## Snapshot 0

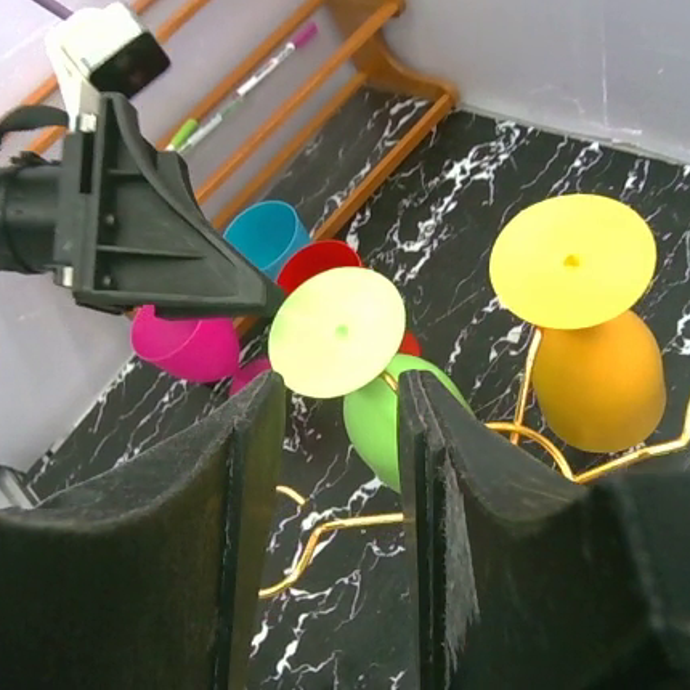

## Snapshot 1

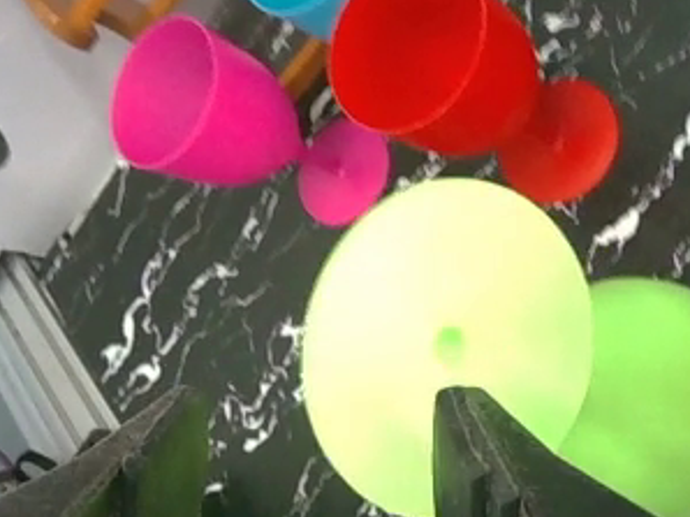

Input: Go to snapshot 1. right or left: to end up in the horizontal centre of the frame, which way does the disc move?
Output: left
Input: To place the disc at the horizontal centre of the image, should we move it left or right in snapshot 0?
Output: left
